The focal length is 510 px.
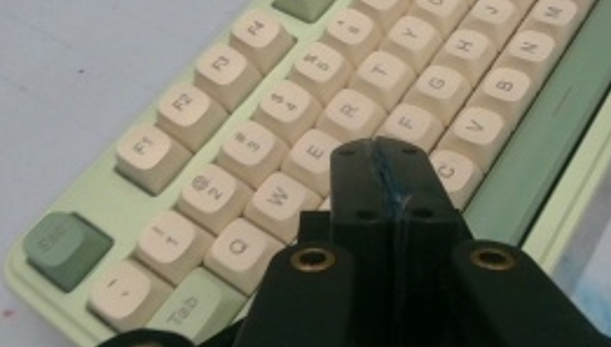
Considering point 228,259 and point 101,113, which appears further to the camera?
point 101,113

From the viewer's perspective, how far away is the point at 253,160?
0.158 meters

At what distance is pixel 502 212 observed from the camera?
0.459 feet

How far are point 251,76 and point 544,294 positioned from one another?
133 millimetres

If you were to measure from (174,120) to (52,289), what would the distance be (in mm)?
62

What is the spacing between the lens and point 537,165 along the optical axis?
0.476ft

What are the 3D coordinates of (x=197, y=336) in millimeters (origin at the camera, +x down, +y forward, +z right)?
(43, 134, -28)

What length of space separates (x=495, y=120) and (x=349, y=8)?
2.83 inches

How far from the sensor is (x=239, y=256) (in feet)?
0.475

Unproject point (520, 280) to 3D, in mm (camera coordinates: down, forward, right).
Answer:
(15, 70, 31)

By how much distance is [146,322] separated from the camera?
141 millimetres

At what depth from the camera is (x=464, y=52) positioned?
0.170m

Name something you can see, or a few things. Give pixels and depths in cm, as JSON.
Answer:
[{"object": "letter keys", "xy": [401, 92], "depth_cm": 17.1}]

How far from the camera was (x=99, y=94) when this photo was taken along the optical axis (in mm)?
238

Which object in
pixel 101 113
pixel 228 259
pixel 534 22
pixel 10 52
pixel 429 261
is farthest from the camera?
pixel 10 52

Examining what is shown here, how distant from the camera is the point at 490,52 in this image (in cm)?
17.2

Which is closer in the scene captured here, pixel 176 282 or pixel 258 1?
pixel 176 282

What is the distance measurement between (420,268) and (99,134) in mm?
180
